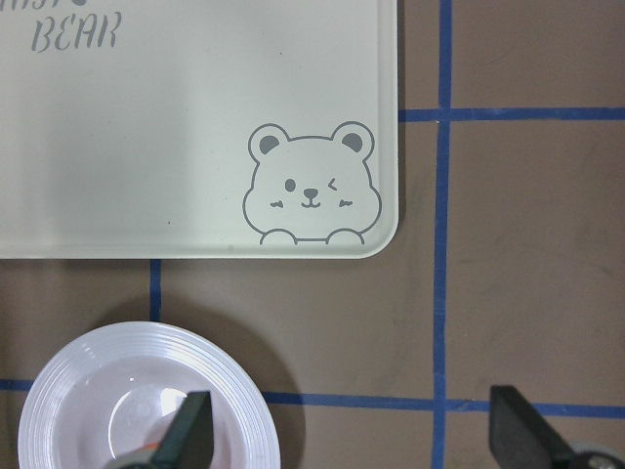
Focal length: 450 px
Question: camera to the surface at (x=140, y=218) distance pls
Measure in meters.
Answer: Approx. 0.39 meters.

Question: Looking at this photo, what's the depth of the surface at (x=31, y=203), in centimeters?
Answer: Approx. 40 centimeters.

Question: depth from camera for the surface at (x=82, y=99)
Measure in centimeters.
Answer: Approx. 39 centimeters.

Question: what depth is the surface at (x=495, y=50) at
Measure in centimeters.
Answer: Approx. 36 centimeters.

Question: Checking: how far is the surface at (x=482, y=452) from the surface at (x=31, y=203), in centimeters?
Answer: Approx. 44 centimeters.

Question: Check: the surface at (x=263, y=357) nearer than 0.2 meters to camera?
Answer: Nope.

